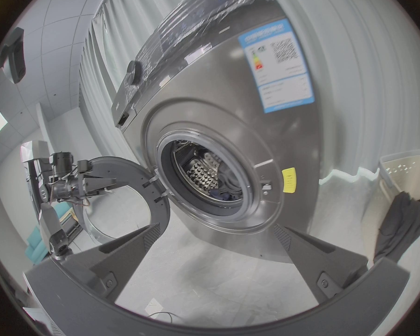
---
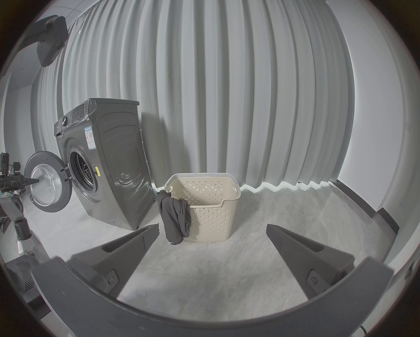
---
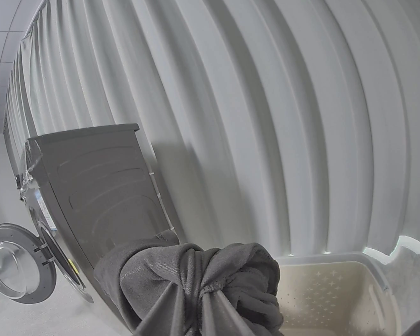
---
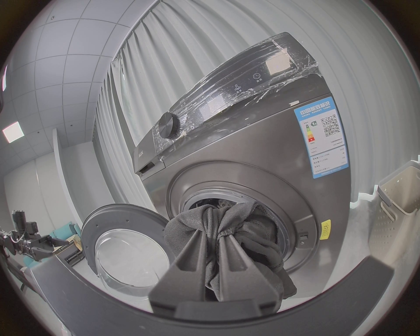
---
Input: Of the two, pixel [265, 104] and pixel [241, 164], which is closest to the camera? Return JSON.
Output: {"estimate": "pixel [265, 104]"}
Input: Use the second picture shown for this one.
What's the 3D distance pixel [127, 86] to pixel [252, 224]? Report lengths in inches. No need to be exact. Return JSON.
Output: {"estimate_in": 59}
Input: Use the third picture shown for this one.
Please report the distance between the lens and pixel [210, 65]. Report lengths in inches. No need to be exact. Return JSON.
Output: {"estimate_in": 26}
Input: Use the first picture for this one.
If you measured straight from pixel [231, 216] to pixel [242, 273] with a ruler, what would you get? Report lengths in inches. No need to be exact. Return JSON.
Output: {"estimate_in": 14}
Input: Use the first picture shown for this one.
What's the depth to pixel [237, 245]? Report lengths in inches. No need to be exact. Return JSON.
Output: {"estimate_in": 18}
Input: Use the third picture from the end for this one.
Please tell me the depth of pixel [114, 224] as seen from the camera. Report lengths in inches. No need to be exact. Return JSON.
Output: {"estimate_in": 25}
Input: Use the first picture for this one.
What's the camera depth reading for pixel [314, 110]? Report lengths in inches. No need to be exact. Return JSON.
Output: {"estimate_in": 4}
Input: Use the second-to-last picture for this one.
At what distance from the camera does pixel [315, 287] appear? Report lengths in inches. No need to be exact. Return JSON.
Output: {"estimate_in": 13}
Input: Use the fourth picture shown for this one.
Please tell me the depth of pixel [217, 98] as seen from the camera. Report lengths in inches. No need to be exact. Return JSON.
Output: {"estimate_in": 7}
